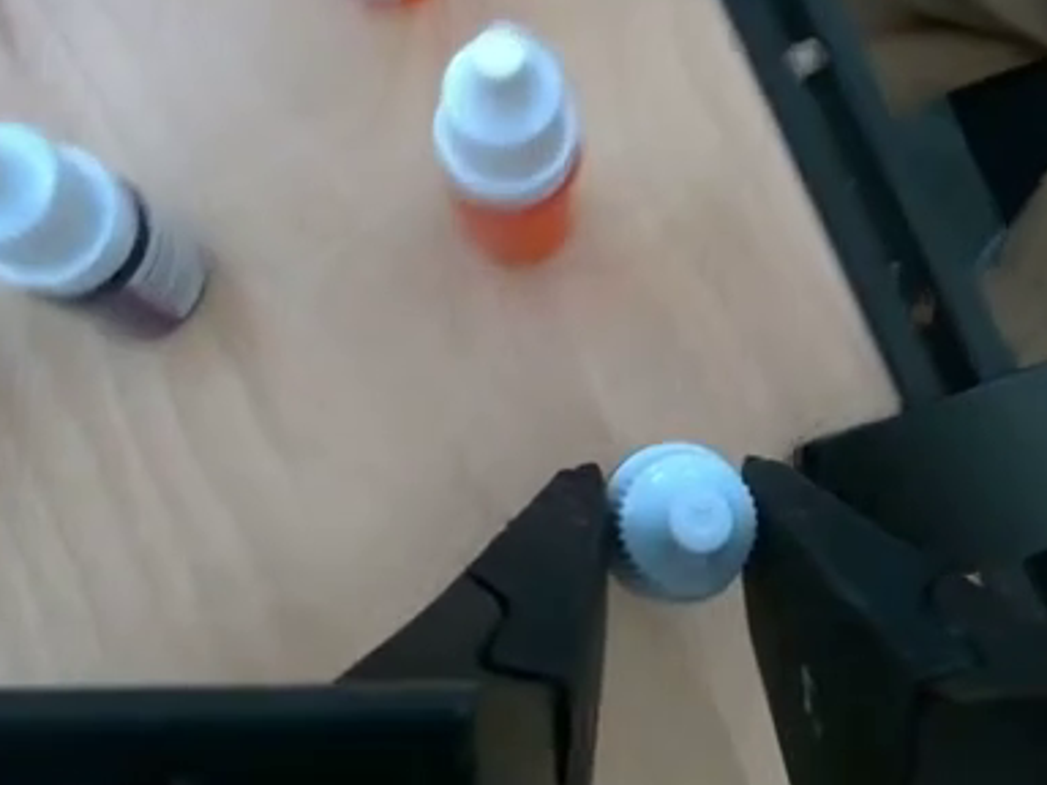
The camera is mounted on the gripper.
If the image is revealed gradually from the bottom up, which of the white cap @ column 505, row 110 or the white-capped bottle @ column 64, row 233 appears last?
the white cap
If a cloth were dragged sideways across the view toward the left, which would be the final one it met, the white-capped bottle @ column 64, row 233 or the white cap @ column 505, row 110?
the white-capped bottle
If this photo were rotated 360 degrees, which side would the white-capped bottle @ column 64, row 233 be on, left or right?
left
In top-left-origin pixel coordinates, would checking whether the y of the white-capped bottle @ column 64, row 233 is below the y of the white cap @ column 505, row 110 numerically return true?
no
